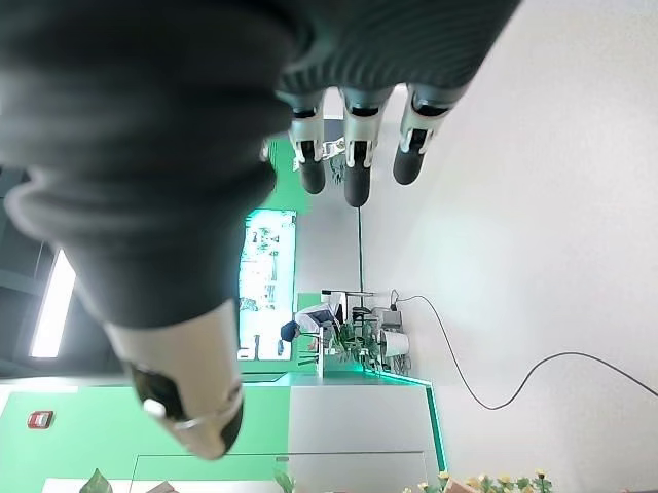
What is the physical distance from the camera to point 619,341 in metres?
0.823

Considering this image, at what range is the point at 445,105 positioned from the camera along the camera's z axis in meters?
0.115

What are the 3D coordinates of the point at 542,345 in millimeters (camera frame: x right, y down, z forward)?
(764, 279, 1089)

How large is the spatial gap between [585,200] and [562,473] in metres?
0.821

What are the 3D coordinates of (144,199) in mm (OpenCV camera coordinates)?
(-26, -9, 49)

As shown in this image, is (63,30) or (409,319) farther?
(409,319)

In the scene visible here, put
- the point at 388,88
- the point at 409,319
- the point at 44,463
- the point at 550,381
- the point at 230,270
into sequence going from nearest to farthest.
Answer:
the point at 230,270, the point at 388,88, the point at 550,381, the point at 44,463, the point at 409,319

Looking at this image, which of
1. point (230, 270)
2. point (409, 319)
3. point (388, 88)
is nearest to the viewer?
point (230, 270)

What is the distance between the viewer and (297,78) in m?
0.078

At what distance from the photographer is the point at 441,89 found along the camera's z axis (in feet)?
0.301

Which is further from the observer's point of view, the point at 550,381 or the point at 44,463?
the point at 44,463

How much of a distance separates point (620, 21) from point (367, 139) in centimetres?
117.4

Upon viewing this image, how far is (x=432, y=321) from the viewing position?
2.029 metres

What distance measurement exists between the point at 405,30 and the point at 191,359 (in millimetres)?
78

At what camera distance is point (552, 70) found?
3.535ft

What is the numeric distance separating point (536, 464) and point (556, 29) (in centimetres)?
144.9

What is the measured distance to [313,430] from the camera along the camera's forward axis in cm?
188.3

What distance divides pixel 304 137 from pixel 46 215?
11.7 centimetres

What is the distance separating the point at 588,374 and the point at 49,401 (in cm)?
242.4

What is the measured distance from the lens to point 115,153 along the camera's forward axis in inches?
1.82

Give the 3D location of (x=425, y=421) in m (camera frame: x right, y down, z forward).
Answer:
(0.662, 0.946, 1.931)

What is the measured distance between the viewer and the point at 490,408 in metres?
1.371

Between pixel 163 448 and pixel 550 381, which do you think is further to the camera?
pixel 163 448
